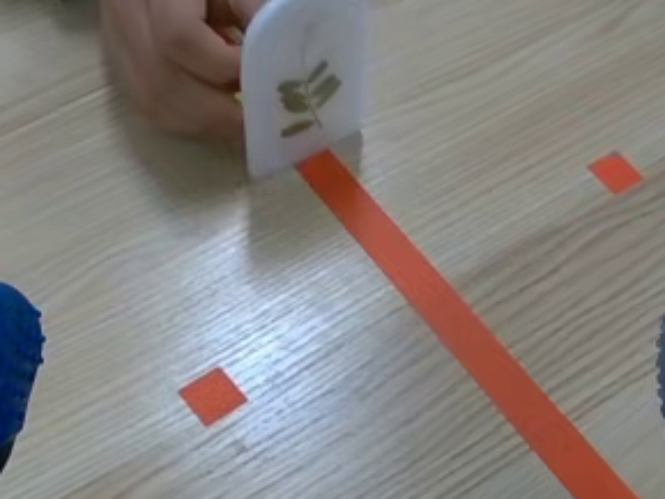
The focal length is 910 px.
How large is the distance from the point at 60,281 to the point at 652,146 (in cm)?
28.3

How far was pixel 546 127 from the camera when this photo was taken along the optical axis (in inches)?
17.60

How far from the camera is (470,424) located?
35.3 centimetres

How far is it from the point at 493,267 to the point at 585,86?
127 mm

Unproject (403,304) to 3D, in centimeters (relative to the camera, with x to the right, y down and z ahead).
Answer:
(3.0, 2.4, 38.4)

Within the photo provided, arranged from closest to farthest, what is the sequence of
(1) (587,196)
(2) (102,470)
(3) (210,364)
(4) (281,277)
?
1. (2) (102,470)
2. (3) (210,364)
3. (4) (281,277)
4. (1) (587,196)

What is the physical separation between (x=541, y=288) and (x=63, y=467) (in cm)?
21.0

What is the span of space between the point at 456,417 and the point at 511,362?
0.035 m

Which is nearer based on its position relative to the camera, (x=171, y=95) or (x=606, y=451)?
(x=606, y=451)

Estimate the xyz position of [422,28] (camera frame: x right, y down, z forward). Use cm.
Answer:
(4.7, -11.6, 48.4)

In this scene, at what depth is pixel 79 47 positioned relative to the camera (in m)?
0.463

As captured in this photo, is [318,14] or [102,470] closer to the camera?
[102,470]

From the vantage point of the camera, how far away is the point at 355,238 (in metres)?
0.402

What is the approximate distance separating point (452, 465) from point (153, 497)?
0.371 ft

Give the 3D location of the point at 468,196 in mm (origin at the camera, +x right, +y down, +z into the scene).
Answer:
(62, -24, 419)

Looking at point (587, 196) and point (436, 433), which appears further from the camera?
point (587, 196)

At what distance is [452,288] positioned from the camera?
390 millimetres

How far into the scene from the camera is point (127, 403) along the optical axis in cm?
35.0

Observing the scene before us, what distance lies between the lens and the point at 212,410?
1.148ft

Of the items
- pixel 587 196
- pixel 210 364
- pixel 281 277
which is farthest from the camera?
pixel 587 196

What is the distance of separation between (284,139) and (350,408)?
0.416 ft

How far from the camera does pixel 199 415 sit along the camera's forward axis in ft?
1.145

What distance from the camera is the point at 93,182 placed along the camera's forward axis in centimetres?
41.2
